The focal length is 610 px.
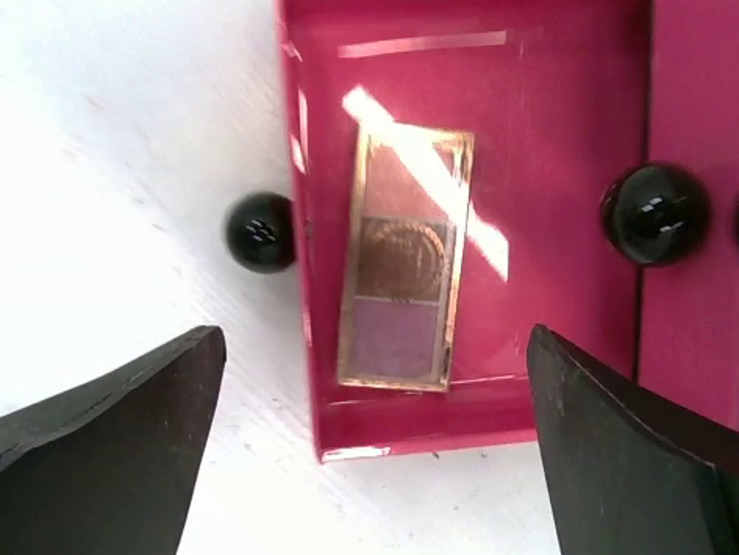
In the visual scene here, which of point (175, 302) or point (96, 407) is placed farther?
point (175, 302)

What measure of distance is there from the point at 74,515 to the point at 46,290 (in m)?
0.20

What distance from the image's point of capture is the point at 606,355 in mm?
266

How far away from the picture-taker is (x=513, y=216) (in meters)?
0.26

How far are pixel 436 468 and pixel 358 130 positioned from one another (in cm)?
15.6

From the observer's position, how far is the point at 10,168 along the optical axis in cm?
25.4

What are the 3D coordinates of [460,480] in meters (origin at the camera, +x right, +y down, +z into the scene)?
(0.043, 0.095, 0.285)

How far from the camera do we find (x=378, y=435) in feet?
0.82

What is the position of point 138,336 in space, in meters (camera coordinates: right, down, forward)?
(-0.098, 0.025, 0.265)

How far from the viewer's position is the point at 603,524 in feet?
0.32

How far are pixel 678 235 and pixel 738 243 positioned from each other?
0.146ft

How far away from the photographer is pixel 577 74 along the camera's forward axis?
254 millimetres

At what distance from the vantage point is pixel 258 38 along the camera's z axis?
0.26 m

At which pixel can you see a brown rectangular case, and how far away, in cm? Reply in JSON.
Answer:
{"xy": [403, 257], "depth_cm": 25.6}

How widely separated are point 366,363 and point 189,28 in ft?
0.52

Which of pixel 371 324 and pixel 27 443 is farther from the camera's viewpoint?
pixel 371 324

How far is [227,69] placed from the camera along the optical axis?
0.848ft

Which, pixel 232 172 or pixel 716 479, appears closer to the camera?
pixel 716 479
